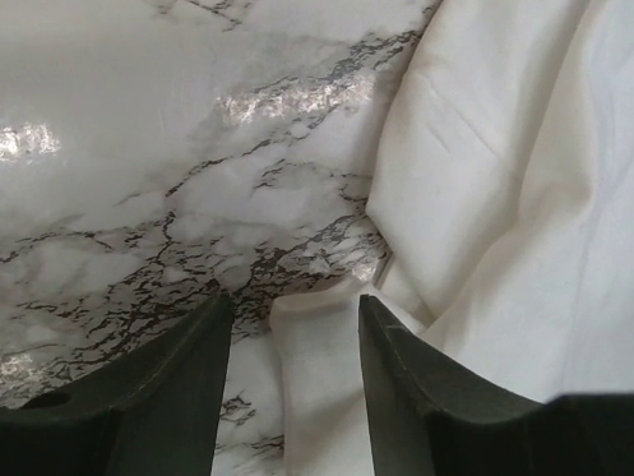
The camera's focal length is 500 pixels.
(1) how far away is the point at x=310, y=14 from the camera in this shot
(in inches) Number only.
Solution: 6.1
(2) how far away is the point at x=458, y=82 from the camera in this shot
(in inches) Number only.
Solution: 6.9
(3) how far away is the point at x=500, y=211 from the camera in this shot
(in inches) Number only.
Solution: 7.5
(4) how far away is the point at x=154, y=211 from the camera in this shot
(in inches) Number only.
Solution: 5.9
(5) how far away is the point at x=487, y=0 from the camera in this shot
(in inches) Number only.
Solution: 6.8
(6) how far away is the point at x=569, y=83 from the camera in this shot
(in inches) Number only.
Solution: 6.9
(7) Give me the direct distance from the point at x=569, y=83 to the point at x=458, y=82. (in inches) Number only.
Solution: 1.6
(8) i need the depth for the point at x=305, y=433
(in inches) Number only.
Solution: 6.7
